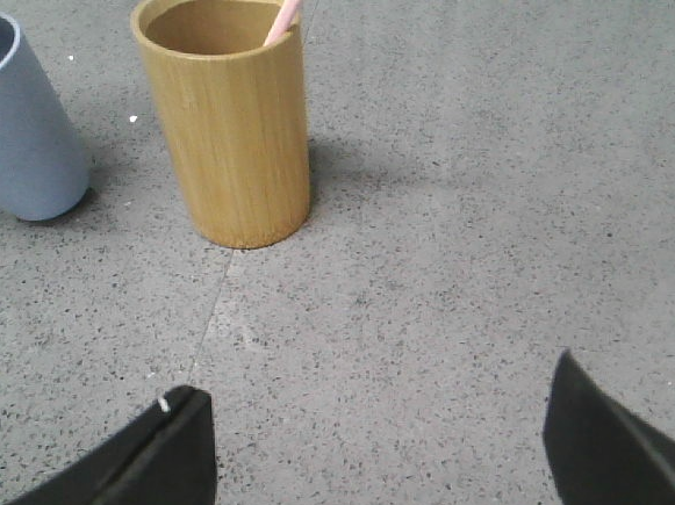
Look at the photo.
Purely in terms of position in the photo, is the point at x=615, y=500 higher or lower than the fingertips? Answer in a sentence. The point at x=615, y=500 is lower in the photo.
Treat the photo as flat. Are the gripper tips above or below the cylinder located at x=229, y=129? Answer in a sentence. In the photo, the gripper tips are below the cylinder located at x=229, y=129.
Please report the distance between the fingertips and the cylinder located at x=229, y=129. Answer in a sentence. From the end effector fingertips to the cylinder located at x=229, y=129 it is 21.4 cm.
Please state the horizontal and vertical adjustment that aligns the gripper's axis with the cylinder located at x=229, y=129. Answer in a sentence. In the gripper's frame, pointing the fingers straight at the cylinder located at x=229, y=129 calls for a shift of 7.4 cm left and 3.3 cm up.
